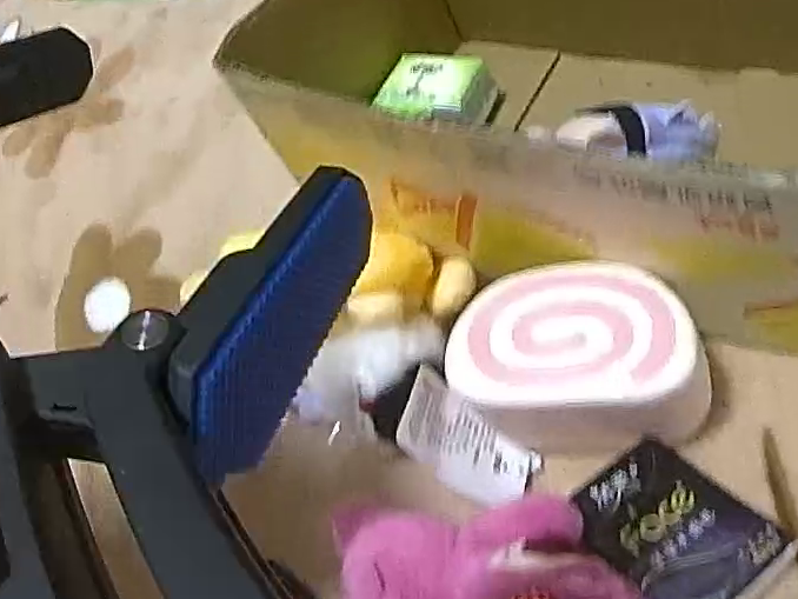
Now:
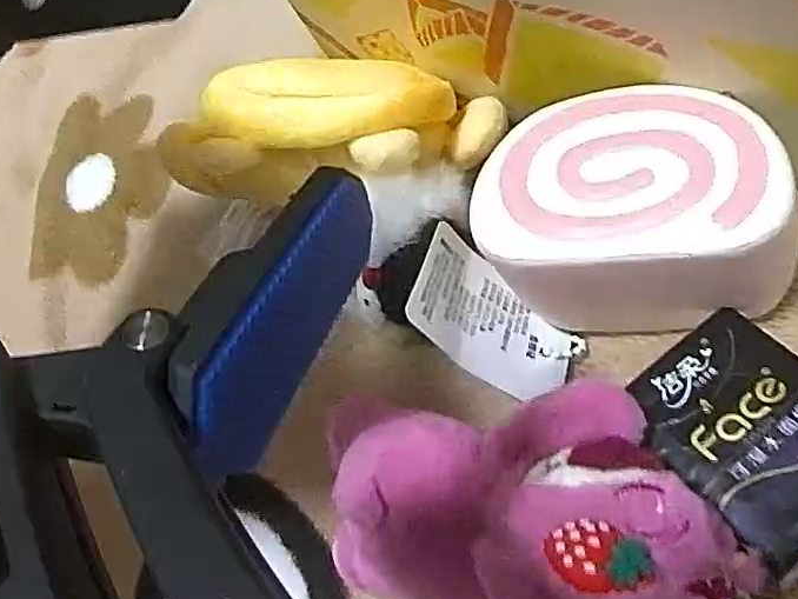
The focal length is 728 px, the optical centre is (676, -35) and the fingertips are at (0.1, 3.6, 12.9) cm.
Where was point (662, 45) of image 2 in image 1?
[593, 236]
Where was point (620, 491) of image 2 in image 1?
[562, 571]
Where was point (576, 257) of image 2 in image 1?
[527, 399]
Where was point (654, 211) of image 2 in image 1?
[586, 366]
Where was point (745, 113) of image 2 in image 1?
[660, 290]
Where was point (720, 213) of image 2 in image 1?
[637, 370]
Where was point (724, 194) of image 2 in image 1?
[640, 356]
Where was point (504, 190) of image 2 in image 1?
[472, 345]
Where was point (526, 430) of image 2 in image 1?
[491, 525]
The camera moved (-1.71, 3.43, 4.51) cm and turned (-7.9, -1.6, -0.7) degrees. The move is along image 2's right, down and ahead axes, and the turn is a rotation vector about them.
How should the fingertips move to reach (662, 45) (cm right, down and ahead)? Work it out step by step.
In image 1: (593, 236)
Lens distortion: too large to triangulate
Estimated depth ≈ 18.2 cm
Right of the camera = (x − centre x) × depth / focal length = (662 − 676) × 18.2 / 728 = -0.3 cm
Down from the camera = (y − centre y) × depth / focal length = (45 − (-35)) × 18.2 / 728 = 2.0 cm
From the fingertips = (right, down, depth) − fingertips = (-0.3, 2.0, 18.2) − (0.1, 3.6, 12.9) = (-0.4, -1.6, 5.3) cm
Between the fingers? no
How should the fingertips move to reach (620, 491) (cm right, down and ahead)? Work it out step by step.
In image 1: (562, 571)
Lens distortion: too large to triangulate
Estimated depth ≈ 11.7 cm
Right of the camera ≈ -1.1 cm
Down from the camera ≈ 10.5 cm
From the fingertips = (right, down, depth) − fingertips = (-1.1, 10.5, 11.7) − (0.1, 3.6, 12.9) = (-1.2, 6.9, -1.2) cm
Between the fingers? no
